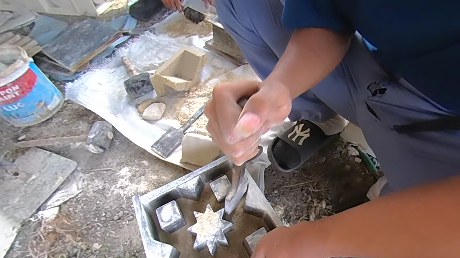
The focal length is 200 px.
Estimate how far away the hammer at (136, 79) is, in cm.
80.0
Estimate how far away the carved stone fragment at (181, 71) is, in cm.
75.8
